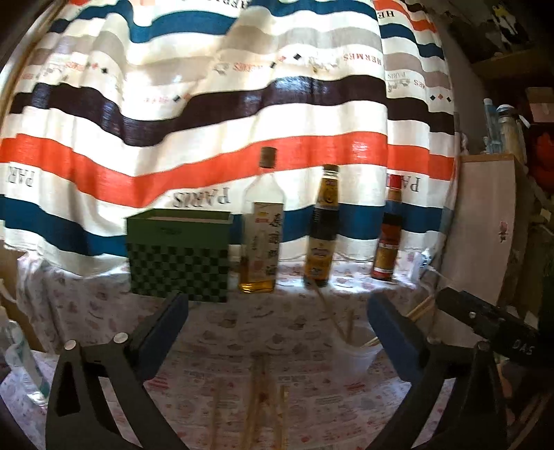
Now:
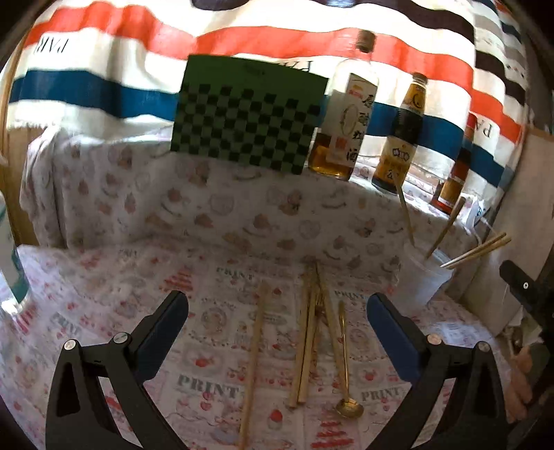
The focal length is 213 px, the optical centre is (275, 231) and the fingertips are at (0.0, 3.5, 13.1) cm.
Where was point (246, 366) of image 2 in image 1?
[208, 437]
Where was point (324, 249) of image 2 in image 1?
[266, 345]
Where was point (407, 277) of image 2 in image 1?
[337, 358]
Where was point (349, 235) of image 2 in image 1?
[284, 332]
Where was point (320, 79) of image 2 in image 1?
[223, 225]
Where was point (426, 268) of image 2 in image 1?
[351, 351]
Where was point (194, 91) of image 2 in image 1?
[136, 250]
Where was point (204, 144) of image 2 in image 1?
[153, 288]
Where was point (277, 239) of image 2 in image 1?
[226, 344]
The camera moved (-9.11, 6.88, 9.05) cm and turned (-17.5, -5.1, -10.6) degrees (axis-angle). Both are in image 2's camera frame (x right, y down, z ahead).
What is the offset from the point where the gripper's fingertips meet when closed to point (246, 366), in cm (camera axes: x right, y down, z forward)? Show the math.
Same point in image 1: (208, 437)
Lens distortion: too large to triangulate
Estimated depth ≈ 17.0 cm
Right of the camera ≈ -2.7 cm
Down from the camera ≈ 12.7 cm
From the fingertips = (right, down, depth) - fingertips = (-2.7, 12.7, 17.0) - (0.0, 3.5, 13.1) = (-2.7, 9.2, 3.9) cm
Between the fingers? no
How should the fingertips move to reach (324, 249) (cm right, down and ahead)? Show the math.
Same point in image 1: (266, 345)
Lens distortion: too large to triangulate
Estimated depth ≈ 33.9 cm
Right of the camera = (x - centre x) · depth / focal length = (324 - 275) · 33.9 / 213 = 7.8 cm
Down from the camera = (y - centre y) · depth / focal length = (249 - 231) · 33.9 / 213 = 2.9 cm
From the fingertips = (right, down, depth) - fingertips = (7.8, 2.9, 33.9) - (0.0, 3.5, 13.1) = (7.8, -0.6, 20.8) cm
Between the fingers? no
